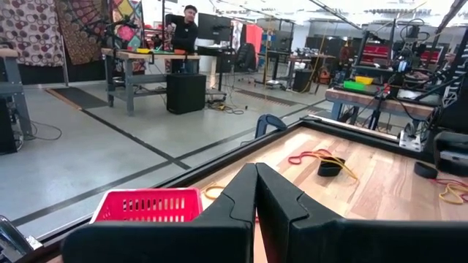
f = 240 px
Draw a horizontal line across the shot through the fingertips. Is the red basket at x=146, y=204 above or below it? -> below
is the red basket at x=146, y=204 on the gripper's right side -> no
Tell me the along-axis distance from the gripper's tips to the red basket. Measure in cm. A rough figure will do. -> 15 centimetres
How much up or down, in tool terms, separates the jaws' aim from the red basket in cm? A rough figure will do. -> down: 13 centimetres
